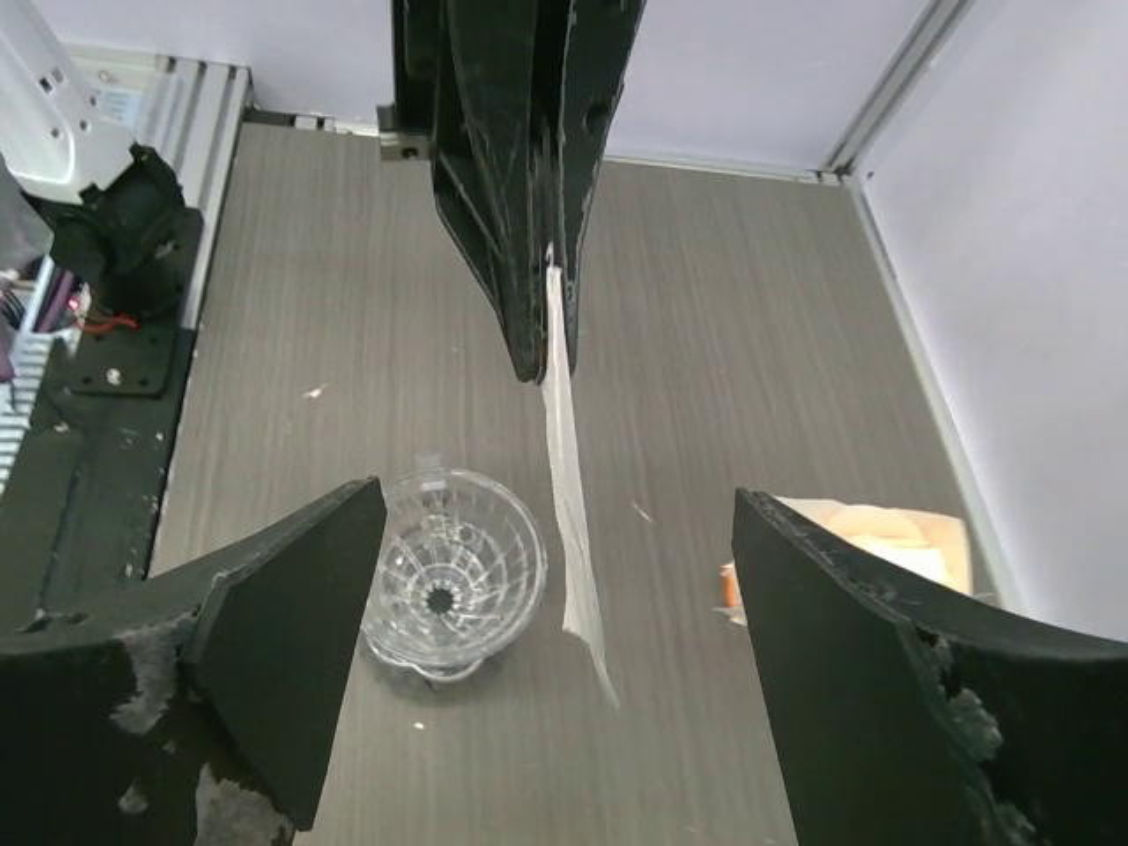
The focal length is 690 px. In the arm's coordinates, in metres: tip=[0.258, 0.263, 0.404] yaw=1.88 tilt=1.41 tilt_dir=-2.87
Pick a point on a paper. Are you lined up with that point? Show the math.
Paper: at (554, 388)
Where the gripper would land if lowered straight down: (437, 722)
Error right in the picture ≈ 0.009 m
Error up in the picture ≈ 0.062 m
Picture right, in the arm's axes = (cos(yaw), sin(yaw)) = (cos(1.88), sin(1.88)) = (-0.304, 0.953)
Picture up, in the arm's axes = (-sin(yaw), cos(yaw)) = (-0.953, -0.304)
Move = error right · picture right + error up · picture up = 0.009 · (-0.304, 0.953) + 0.062 · (-0.953, -0.304) = (-0.062, -0.010) m
New position = tip + move = (0.258, 0.263) + (-0.062, -0.010) = (0.196, 0.253) m
Length of the move = √((-0.062)² + (-0.010)²) = 0.063 m
Lined up (within 0.02 m)? 0.063 ≥ 0.02, so no
